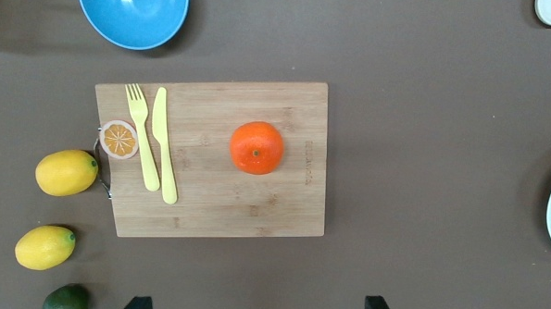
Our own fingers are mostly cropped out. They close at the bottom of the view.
Relative to the jaws, the side-to-side position of the knife @ (x=159, y=111) is 16.5 centimetres left.
Along where the gripper points, the separation between its tips and the orange @ (x=256, y=142) is 31.5 centimetres.
Aiming the tool tip at the orange @ (x=256, y=142) without moving forward requires 2.5 centimetres left and 7.0 centimetres up.
